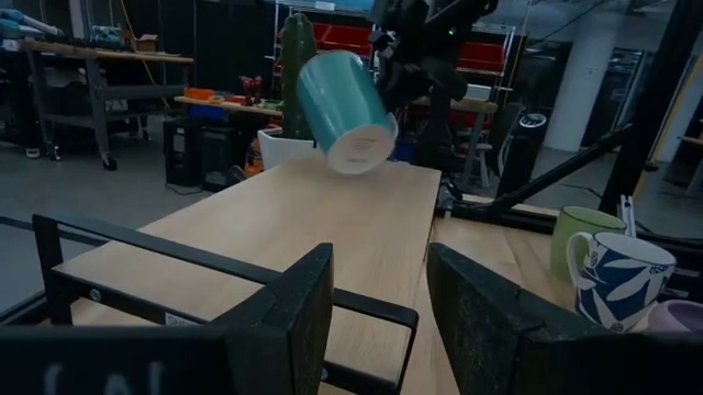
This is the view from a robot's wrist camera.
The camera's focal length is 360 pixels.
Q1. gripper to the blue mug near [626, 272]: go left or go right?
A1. right

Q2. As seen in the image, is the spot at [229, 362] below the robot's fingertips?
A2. yes

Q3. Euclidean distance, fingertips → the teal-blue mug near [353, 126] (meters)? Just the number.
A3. 0.276

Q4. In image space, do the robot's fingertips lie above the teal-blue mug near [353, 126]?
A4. no

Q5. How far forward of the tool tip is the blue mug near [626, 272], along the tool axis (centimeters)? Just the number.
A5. 25.7

